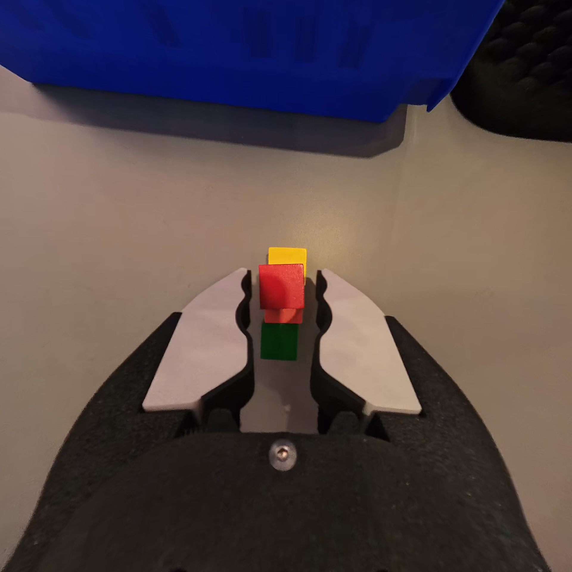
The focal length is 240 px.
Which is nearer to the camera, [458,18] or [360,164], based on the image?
[458,18]

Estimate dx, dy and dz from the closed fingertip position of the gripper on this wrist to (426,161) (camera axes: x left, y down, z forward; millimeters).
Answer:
(-106, -85, 34)

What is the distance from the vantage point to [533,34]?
6.19 inches

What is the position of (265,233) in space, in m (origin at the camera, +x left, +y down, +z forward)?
(0.016, -0.040, 0.183)

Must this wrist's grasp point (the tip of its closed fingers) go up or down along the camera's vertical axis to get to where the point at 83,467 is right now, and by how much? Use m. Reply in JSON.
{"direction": "down", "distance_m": 0.046}

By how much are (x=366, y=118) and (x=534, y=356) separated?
0.720 ft

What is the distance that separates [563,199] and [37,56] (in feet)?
1.200

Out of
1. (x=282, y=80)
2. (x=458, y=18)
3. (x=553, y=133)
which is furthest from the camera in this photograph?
(x=553, y=133)

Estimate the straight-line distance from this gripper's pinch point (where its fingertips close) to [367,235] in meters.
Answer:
0.080

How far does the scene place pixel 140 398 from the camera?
63mm

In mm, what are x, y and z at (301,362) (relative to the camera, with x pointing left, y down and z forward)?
(-12, 60, 187)

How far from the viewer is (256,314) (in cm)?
18.6

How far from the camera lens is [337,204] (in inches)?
7.13

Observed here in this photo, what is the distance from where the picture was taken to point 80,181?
18.1 centimetres

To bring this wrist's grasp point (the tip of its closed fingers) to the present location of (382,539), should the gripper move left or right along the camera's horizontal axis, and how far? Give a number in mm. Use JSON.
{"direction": "right", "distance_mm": 17}

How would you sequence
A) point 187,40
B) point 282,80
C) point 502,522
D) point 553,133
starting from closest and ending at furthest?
point 502,522 → point 187,40 → point 282,80 → point 553,133

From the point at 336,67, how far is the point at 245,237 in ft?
0.370

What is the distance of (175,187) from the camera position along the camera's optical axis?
0.594ft

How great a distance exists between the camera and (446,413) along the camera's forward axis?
62 millimetres

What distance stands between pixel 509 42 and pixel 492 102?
3.6 centimetres

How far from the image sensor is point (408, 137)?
17.8 cm

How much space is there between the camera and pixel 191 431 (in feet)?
0.212

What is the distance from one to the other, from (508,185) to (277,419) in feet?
0.820

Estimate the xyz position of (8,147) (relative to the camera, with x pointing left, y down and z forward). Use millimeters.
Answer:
(208, -104, 180)

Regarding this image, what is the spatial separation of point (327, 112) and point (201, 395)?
0.192 m

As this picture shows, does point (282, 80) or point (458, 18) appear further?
point (282, 80)

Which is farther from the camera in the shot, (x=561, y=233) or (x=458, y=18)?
(x=561, y=233)
